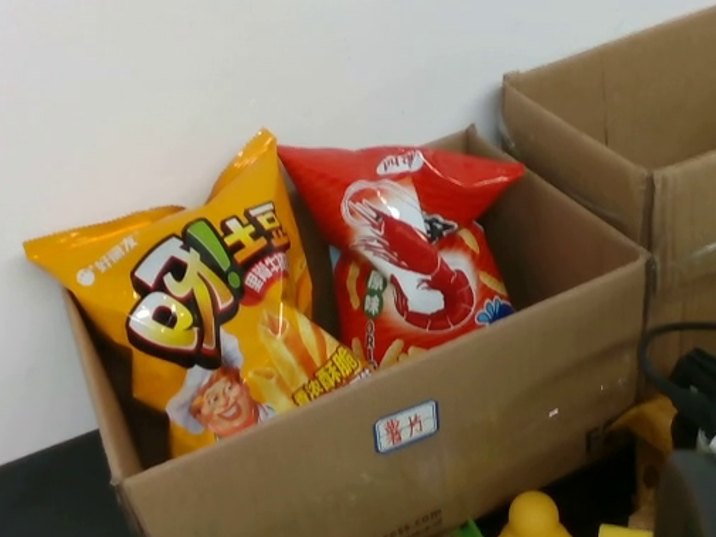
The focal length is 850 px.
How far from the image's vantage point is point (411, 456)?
47.1cm

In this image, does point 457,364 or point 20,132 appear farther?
point 20,132

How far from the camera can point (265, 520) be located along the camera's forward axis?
1.446 ft

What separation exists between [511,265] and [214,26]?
28.0 cm

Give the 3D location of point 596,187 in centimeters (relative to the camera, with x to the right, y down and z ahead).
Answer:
(15.4, -5.2, 55.3)

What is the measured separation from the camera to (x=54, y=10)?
508 millimetres

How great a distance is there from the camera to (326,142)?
0.623 metres

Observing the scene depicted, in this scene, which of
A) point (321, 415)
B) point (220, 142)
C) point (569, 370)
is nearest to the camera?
point (321, 415)

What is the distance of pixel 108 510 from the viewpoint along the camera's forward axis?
23.03 inches

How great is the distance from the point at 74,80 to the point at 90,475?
10.88 inches

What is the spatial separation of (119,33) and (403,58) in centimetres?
19.7

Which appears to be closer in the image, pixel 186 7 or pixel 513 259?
pixel 186 7

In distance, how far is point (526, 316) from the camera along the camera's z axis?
1.532 ft

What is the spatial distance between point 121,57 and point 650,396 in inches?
15.77

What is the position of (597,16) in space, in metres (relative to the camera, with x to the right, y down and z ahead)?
(0.186, -0.196, 0.670)

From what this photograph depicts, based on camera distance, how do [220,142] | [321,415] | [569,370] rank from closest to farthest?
[321,415]
[569,370]
[220,142]

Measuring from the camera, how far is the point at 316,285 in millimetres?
640

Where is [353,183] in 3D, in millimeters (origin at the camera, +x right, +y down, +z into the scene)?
(-3, -56, 565)

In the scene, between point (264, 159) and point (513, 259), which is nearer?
point (264, 159)

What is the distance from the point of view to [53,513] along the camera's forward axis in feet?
1.935

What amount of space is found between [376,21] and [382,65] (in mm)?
31

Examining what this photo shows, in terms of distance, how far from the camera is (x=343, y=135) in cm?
62.7

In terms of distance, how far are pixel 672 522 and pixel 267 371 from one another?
40.2 cm
